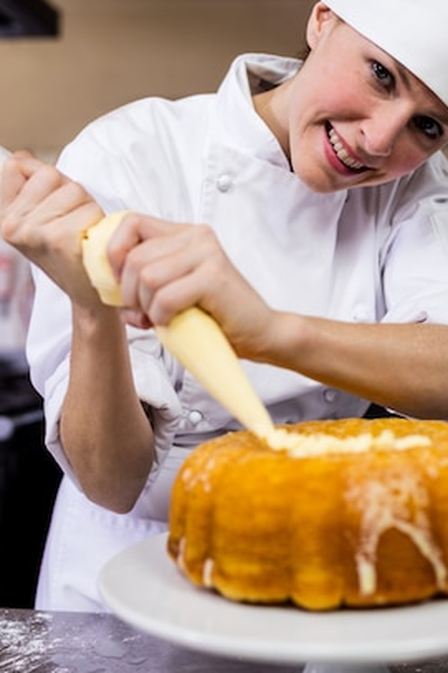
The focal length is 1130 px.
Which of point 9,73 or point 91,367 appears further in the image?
point 9,73

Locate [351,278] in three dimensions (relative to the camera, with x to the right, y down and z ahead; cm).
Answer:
(16, -7, 145)

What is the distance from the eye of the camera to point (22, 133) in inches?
316

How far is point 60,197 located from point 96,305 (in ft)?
0.38

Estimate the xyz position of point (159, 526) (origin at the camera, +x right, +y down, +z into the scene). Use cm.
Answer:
(-8, 24, 144)

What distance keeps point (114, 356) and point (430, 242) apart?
1.53ft

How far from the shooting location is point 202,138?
1.48m

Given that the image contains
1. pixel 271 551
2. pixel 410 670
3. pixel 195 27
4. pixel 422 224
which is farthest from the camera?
pixel 195 27

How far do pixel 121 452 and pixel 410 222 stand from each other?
0.49m

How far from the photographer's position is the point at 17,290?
25.4 feet

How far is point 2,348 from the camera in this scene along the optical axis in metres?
7.53

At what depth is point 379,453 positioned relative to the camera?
2.80ft

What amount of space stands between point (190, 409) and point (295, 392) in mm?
127

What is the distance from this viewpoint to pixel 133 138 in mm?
1410

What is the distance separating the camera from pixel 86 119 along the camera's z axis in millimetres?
7878

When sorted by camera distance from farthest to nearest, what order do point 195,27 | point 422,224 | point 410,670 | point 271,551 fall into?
point 195,27, point 422,224, point 410,670, point 271,551

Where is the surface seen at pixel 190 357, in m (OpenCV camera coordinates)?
(-0.03, 0.02, 0.91)

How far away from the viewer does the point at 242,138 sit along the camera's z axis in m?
1.43

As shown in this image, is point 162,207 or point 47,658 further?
point 162,207

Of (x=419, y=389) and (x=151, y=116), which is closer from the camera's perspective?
(x=419, y=389)

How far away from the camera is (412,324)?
1196 millimetres

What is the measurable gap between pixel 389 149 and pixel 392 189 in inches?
9.9

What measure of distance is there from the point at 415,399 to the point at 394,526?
0.36 meters
